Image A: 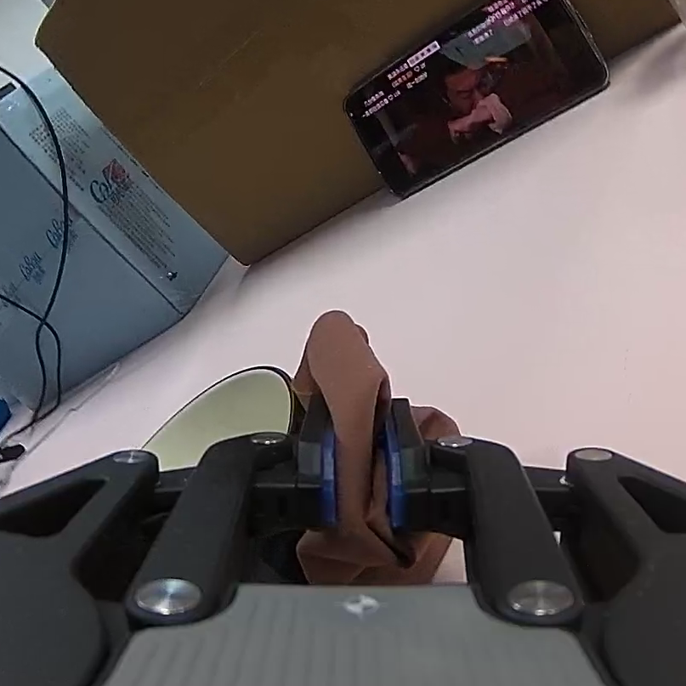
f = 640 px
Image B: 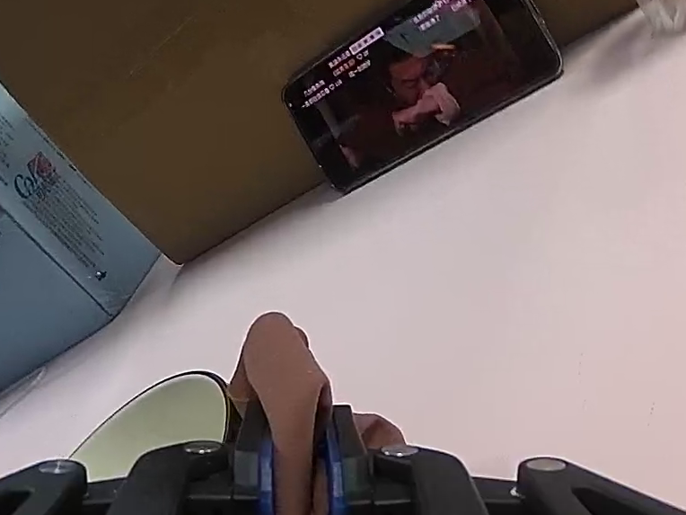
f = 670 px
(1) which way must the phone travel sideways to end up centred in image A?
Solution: left
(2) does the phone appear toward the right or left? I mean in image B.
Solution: right
